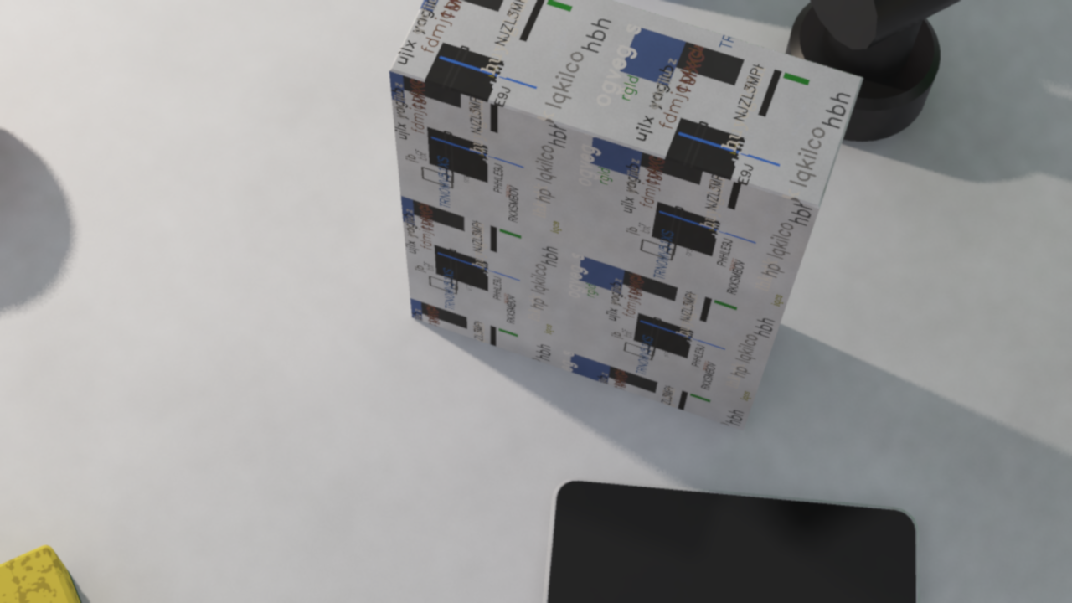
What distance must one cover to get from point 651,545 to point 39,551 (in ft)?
0.830

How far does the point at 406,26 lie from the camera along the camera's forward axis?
2.797 feet

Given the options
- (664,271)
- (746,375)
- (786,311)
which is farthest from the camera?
(786,311)

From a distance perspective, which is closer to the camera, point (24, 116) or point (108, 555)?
point (108, 555)

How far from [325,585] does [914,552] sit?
25.2 centimetres

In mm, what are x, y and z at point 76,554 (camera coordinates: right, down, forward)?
(-196, 108, 723)

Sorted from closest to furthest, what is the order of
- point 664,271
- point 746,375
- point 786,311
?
1. point 664,271
2. point 746,375
3. point 786,311

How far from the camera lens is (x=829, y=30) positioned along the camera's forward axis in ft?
2.544

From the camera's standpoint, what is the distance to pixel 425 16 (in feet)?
2.009

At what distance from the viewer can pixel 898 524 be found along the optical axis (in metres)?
0.729

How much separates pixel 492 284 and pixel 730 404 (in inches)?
4.60

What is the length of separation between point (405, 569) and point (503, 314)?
0.386ft

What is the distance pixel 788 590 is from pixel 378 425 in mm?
193

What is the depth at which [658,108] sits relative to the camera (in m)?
0.597

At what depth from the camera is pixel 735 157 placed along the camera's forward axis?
0.588 m

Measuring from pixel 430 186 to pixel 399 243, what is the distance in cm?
13.5

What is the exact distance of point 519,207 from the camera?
65.3 cm

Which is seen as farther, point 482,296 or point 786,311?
point 786,311

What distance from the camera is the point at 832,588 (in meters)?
0.716

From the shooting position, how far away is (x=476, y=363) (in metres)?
0.768

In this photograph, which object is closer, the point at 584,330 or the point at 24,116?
the point at 584,330

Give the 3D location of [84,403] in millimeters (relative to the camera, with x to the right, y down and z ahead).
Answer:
(-202, 45, 755)

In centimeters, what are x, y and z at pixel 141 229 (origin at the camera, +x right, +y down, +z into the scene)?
(-18.5, -3.4, 79.6)
